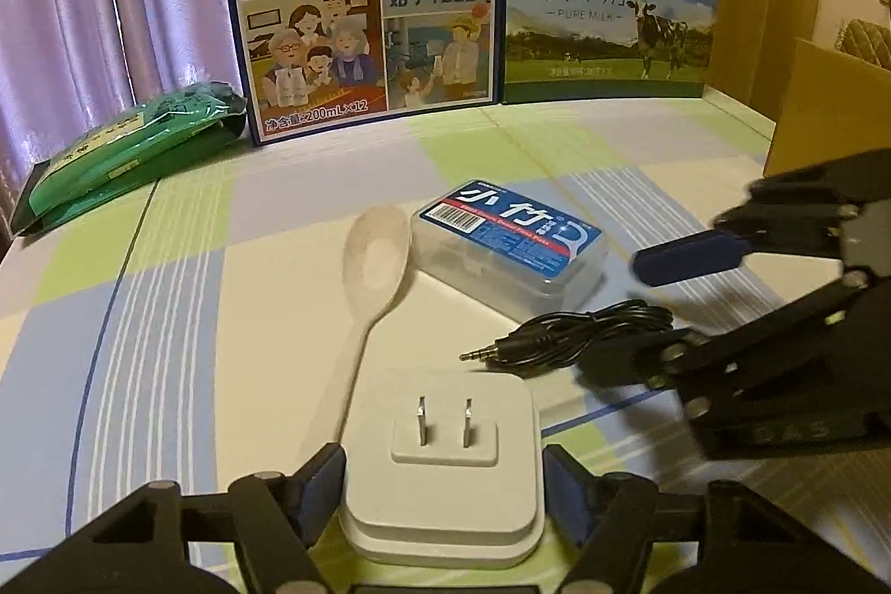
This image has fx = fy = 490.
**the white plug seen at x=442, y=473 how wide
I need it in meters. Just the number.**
0.056

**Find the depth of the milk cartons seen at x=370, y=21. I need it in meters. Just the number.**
0.328

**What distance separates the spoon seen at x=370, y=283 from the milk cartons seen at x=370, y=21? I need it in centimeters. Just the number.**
24.4

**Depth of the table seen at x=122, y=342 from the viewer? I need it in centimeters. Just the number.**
21.1

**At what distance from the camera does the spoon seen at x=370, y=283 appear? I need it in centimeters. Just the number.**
23.4

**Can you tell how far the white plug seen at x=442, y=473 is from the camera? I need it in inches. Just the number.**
5.2

